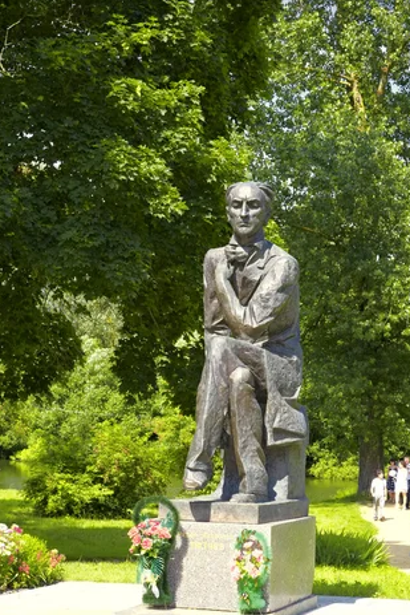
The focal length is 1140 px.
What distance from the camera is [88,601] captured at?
11795 mm

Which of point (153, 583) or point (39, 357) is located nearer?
point (153, 583)

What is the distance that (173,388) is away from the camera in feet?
62.2

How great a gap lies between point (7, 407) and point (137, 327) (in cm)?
1577

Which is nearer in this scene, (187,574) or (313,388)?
(187,574)

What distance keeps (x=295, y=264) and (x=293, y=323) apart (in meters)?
0.58

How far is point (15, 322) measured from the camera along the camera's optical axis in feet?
61.7

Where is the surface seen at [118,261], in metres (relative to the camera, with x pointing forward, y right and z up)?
(15.35, -1.17, 0.63)

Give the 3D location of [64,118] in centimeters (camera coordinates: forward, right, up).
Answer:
(1601, -199, 266)

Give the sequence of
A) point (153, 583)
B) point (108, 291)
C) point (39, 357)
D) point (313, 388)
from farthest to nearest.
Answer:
point (313, 388)
point (39, 357)
point (108, 291)
point (153, 583)

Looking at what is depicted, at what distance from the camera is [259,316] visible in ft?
35.8

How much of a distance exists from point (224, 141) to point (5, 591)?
304 inches

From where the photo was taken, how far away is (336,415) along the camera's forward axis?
33.2 metres

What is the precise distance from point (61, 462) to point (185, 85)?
42.5ft

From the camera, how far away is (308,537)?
11.1m

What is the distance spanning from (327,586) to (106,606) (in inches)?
167

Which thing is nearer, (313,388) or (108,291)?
(108,291)

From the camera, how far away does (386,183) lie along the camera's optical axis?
102 ft

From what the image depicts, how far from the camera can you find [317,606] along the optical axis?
11311 millimetres

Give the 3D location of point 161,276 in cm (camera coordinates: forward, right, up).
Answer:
(1836, -71, 49)

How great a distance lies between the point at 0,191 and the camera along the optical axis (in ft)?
49.6

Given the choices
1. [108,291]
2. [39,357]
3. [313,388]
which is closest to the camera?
[108,291]

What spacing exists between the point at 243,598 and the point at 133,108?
8.35m
